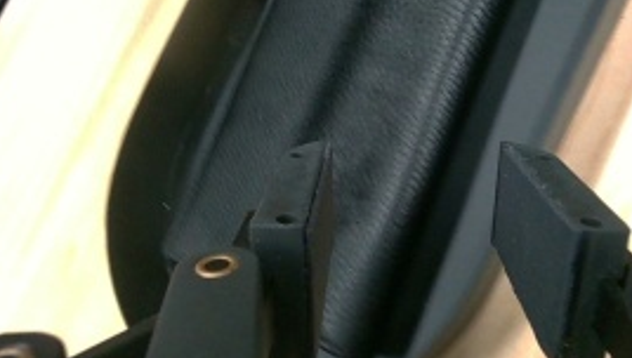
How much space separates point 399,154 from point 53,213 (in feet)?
0.65

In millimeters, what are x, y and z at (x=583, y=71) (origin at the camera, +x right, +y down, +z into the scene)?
(78, -31, 141)

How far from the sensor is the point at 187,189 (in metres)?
0.23

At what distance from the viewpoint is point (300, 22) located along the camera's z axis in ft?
0.66

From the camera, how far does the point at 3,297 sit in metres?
0.28

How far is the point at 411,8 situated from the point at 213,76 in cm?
10.0

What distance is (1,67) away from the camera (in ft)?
1.13

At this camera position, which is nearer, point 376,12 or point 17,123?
point 376,12

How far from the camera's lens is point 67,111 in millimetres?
294

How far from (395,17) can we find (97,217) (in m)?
0.17

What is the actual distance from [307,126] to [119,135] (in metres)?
0.12

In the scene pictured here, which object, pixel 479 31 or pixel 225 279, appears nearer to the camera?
pixel 225 279

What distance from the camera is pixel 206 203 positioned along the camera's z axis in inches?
8.49

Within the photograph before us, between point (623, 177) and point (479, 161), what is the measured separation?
0.04 m

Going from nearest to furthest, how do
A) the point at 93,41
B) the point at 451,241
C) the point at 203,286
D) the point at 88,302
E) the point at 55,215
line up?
1. the point at 203,286
2. the point at 451,241
3. the point at 88,302
4. the point at 55,215
5. the point at 93,41

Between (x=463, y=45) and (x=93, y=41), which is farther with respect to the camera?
(x=93, y=41)

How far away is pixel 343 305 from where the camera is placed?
16.1 centimetres

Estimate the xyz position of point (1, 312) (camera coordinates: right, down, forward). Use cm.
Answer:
(-15.8, 6.7, 27.8)

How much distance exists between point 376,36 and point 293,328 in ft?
0.41

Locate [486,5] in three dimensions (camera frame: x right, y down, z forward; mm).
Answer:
(56, -57, 162)

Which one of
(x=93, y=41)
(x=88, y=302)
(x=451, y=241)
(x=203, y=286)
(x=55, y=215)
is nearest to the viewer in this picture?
(x=203, y=286)

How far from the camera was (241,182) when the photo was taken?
204mm

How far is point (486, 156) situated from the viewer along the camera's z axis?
0.16 metres
